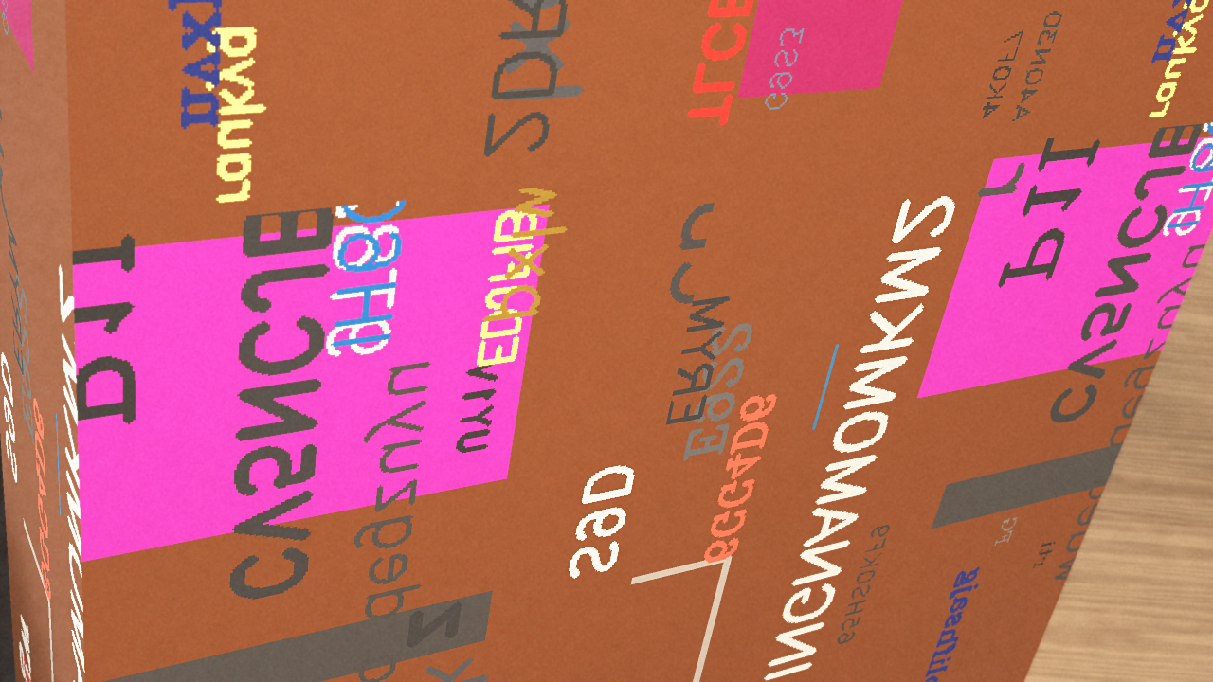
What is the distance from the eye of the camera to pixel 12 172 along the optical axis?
18.5cm

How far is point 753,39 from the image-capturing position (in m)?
0.185

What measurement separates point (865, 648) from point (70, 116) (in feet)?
0.573

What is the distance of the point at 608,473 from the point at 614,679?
0.144 ft

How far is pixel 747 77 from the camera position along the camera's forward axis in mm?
188

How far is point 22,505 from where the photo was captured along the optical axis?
0.219 meters

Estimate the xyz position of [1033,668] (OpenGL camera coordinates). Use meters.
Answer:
(0.377, -0.289, -1.349)

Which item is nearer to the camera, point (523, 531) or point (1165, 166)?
point (523, 531)

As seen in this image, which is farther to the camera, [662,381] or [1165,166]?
[1165,166]

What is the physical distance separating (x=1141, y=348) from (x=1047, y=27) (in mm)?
76

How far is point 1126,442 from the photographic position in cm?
169.2

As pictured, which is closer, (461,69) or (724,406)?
(461,69)

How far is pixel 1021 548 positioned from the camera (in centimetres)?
27.9

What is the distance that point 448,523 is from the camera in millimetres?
205

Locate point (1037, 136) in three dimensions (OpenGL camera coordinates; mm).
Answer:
(62, 29, -219)

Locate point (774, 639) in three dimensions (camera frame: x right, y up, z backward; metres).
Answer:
(0.028, -0.050, -0.256)

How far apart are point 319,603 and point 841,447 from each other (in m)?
0.084

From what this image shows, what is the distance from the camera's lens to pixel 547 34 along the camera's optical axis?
0.559 feet

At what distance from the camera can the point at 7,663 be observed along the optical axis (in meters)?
0.302

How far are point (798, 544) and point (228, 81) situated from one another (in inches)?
5.03

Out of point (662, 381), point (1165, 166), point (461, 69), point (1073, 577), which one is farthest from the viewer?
point (1073, 577)

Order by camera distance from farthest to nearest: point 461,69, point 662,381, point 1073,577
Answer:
1. point 1073,577
2. point 662,381
3. point 461,69

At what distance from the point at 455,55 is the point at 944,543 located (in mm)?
141
